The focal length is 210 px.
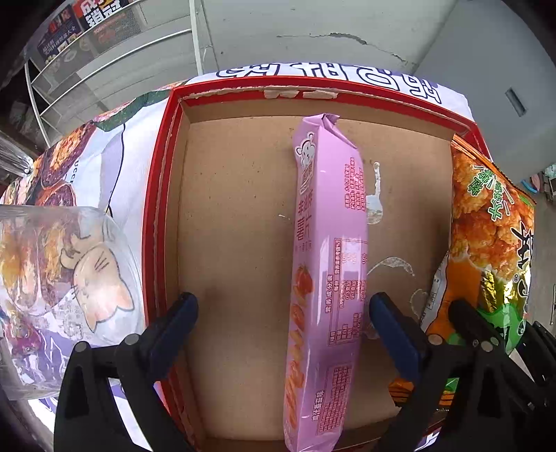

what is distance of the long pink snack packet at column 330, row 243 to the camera approximately 10.0 centimeters
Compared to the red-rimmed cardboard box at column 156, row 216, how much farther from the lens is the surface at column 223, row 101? approximately 2.6 centimeters
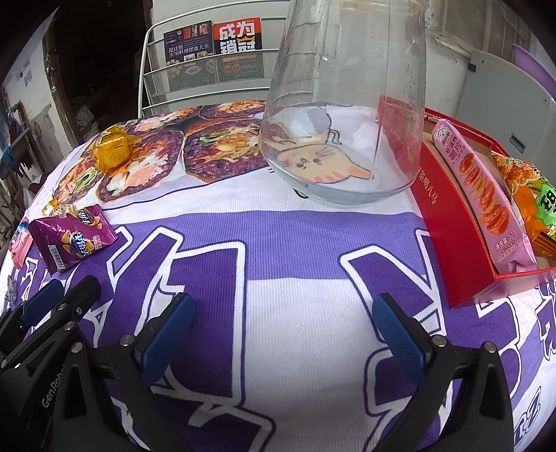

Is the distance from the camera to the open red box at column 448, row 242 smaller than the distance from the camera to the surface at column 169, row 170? yes
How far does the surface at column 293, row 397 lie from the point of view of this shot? approximately 8.3 centimeters
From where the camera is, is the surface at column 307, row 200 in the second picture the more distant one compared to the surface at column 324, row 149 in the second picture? yes
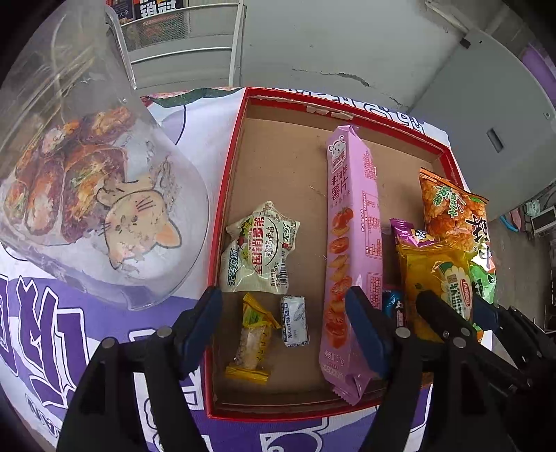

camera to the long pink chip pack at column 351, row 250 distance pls approximately 14.5 centimeters
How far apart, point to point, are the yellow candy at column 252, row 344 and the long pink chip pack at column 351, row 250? approximately 9.7 centimeters
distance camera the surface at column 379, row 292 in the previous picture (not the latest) approximately 11.7 centimeters
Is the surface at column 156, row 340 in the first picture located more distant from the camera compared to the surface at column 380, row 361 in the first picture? no
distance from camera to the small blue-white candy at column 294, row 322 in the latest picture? approximately 14.2 centimeters
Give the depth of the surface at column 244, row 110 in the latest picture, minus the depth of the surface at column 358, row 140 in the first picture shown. 2.9 centimeters
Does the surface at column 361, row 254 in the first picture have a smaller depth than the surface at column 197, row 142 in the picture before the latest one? yes
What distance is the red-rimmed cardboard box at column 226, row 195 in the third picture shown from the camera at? approximately 14.8 centimeters
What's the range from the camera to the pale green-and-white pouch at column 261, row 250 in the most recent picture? approximately 14.3 centimeters
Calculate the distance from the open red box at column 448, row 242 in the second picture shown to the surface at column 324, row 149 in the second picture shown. approximately 10.8 centimeters
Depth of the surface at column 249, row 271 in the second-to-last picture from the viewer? approximately 12.6 centimeters
